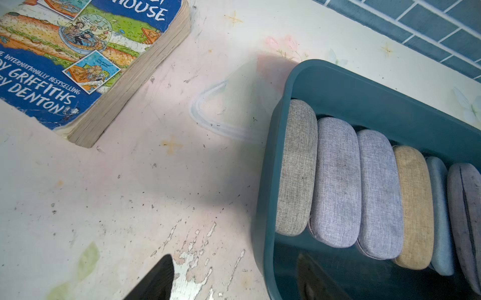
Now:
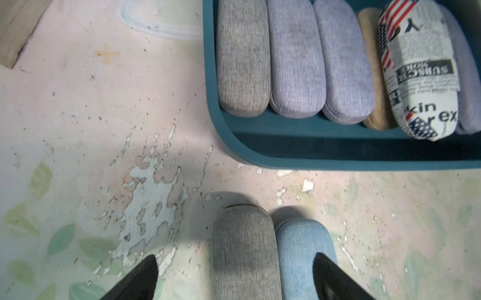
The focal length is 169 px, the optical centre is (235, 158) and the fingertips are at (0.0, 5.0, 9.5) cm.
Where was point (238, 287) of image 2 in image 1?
out of view
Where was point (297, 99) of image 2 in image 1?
[333, 234]
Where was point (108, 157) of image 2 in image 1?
[151, 247]
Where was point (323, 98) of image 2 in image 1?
[356, 235]
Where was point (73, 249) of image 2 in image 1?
out of view
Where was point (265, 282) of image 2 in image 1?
out of view
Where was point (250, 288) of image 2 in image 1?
out of view
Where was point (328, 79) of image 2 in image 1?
[363, 217]
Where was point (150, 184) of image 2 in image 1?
[182, 281]
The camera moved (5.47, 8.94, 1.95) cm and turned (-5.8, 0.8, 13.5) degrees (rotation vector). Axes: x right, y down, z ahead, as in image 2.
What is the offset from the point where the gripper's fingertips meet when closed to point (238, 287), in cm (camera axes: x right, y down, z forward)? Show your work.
In image 1: out of view, so can't triangulate
Depth ≈ 13.4 cm
Right of the camera ≈ 0.2 cm
Down from the camera ≈ 9.7 cm
From the fingertips = (right, down, depth) - fingertips = (0.2, 9.7, 13.4) - (0.0, 5.0, 9.5) = (0.2, 4.7, 3.9) cm
Between the fingers? no
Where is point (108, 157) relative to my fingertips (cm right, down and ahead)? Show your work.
In image 1: (151, 247)
Lens distortion: small
Without the rotation = (151, 247) rotated by (5.8, -0.8, -13.5) degrees = (173, 243)
Shift in y = 243 - 157 = 86 px
Pixels from centre = 243 - 158 = 85 px
Depth = (focal length * move down - pixels from centre * move ahead) / shift = (169 * 8.94 - 85 * 1.95) / 86 = (1510.86 - 165.75) / 86 = 1345.11 / 86 = 15.6 cm
Right of the camera = (x - centre x) * depth / focal length = (108 - 235) * 15.6 / 169 = -11.7 cm
Down from the camera = (y - centre y) * depth / focal length = (157 - 158) * 15.6 / 169 = -0.1 cm
From the fingertips = (right, down, depth) - fingertips = (-11.7, -0.1, 15.6) - (0.0, 5.0, 9.5) = (-11.7, -5.1, 6.1) cm
Between the fingers? no
